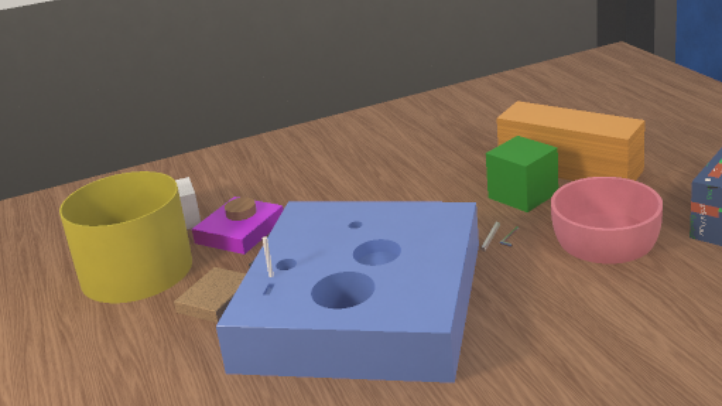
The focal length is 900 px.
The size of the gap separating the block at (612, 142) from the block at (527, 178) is 2cm.
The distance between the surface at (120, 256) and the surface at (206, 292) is 8cm.
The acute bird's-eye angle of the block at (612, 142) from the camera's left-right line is 35 deg.
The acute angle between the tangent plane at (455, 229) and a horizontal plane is 0 deg.
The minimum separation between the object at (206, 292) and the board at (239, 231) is 4cm.
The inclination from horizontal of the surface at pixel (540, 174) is 90 deg.
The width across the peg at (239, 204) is 3cm.
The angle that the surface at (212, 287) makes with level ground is 0 deg.
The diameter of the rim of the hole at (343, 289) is 5cm.
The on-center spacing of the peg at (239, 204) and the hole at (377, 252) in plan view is 21cm.
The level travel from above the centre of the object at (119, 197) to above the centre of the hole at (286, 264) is 18cm.
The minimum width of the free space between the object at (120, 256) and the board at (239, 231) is 1cm.
